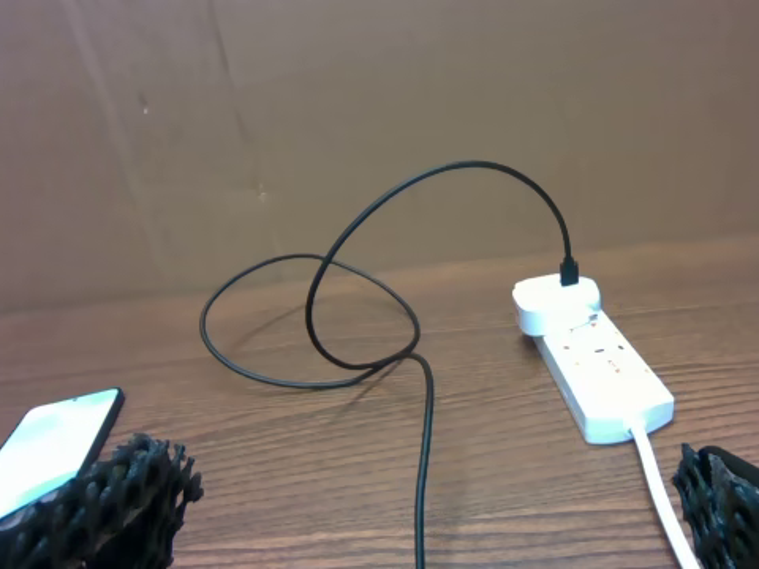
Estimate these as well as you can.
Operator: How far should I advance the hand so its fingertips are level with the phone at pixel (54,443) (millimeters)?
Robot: 227
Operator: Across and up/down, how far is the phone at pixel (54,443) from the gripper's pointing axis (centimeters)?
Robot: left by 29.6, then down by 20.1
